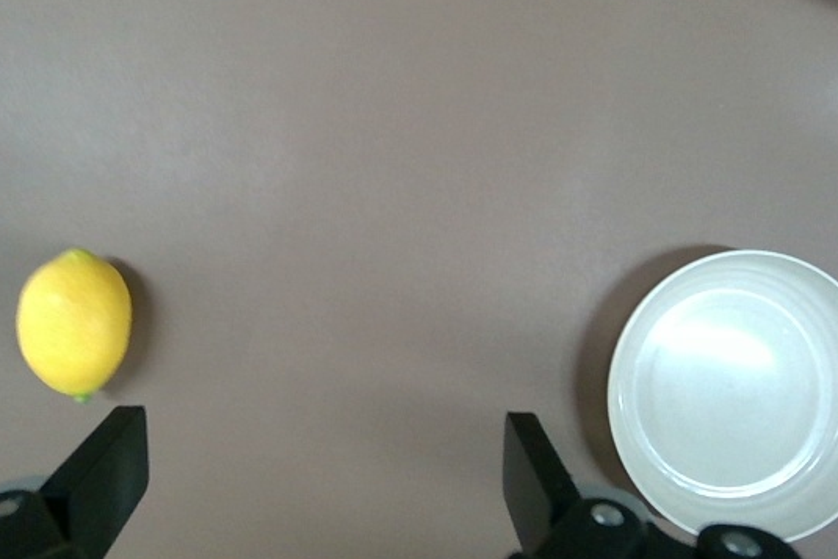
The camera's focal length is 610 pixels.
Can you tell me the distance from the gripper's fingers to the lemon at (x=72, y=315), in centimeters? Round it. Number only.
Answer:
25
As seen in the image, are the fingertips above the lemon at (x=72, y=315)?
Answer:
no
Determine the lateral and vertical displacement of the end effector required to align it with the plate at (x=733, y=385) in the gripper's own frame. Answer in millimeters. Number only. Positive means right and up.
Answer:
(268, -82)
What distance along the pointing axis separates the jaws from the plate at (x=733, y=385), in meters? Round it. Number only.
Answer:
0.25
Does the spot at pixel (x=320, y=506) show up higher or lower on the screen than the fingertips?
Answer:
lower
